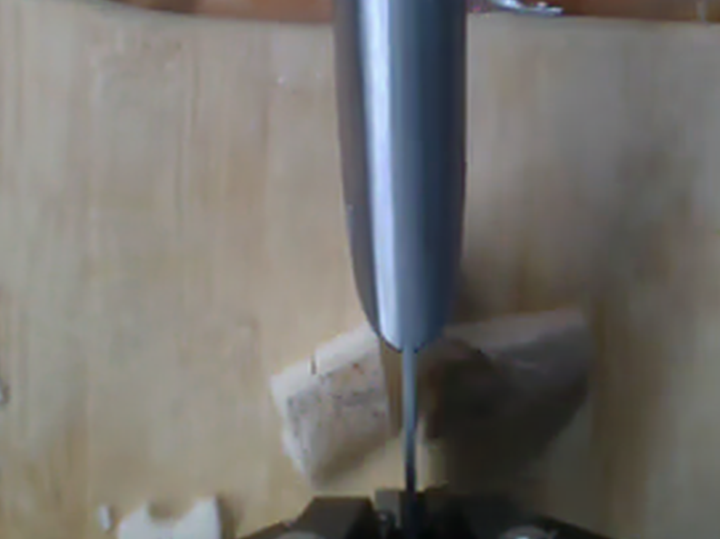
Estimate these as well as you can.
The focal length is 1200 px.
The distance from the camera to point (492, 187) is 0.270 meters.
Point (232, 381) is at a depth of 0.282 meters.
Looking through the camera, point (136, 269) is about 0.277 meters away.
Point (652, 354) lies at roughly 0.278 meters from the camera.
The distance from the camera to point (532, 458) comes out to 0.284 meters.
The distance from point (609, 155) to point (569, 381) is 0.054 meters.
